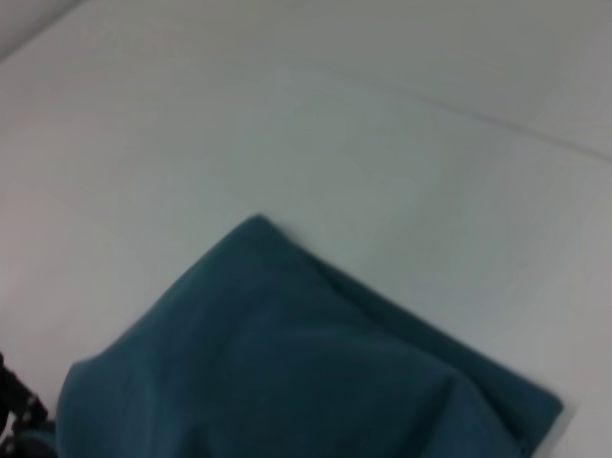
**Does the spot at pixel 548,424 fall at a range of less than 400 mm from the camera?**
yes

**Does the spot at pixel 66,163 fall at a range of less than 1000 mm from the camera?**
yes

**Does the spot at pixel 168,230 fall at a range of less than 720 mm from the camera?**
yes

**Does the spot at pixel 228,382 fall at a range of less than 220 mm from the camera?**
no

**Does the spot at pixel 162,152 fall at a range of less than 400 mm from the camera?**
no

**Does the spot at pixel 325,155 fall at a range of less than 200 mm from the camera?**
no

